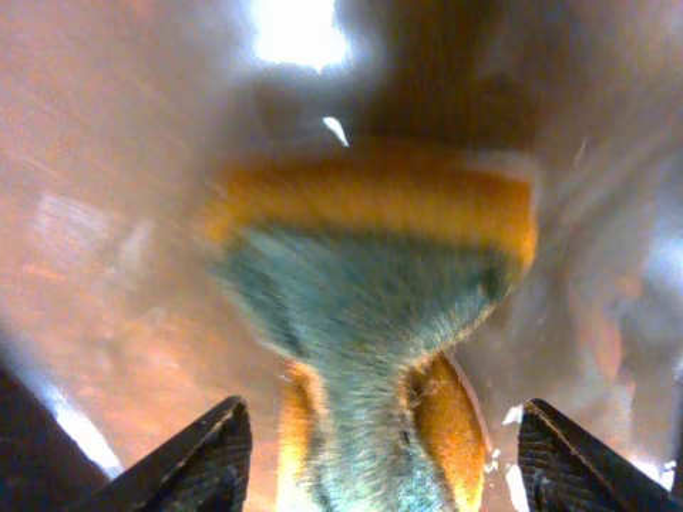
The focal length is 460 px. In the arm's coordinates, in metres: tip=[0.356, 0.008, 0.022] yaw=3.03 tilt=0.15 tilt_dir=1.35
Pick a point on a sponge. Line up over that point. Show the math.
Sponge: at (374, 256)
Going straight down, the gripper lands at: (384, 331)
Offset right in the image ≈ -0.002 m
Offset up in the image ≈ 0.034 m
Image right, in the arm's axes = (cos(yaw), sin(yaw)) = (cos(3.03), sin(3.03)) = (-0.994, 0.111)
Image up, in the arm's axes = (-sin(yaw), cos(yaw)) = (-0.111, -0.994)
Move = offset right * image right + offset up * image up = -0.002 * (-0.994, 0.111) + 0.034 * (-0.111, -0.994) = (-0.002, -0.034) m
Goal = tip + move = (0.356, 0.008) + (-0.002, -0.034) = (0.354, -0.026) m
Length of the move = sqrt((-0.002)^2 + (-0.034)^2) = 0.034 m
Already lined up (within 0.02 m)? 0.034 >= 0.02, so no
